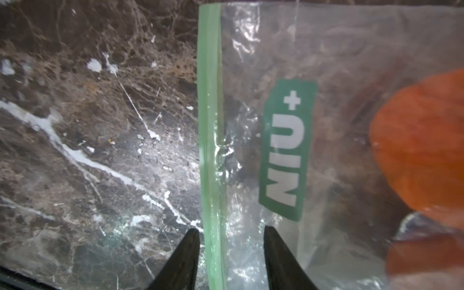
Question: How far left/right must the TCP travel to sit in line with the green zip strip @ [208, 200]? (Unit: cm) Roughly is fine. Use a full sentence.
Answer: The left/right displacement of the green zip strip @ [208, 200] relative to the tool tip is 2 centimeters to the left.

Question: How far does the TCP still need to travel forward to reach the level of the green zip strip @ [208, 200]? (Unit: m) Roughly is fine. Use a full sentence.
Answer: For the fingertips to be even with the green zip strip @ [208, 200], the arm must advance 0.03 meters.

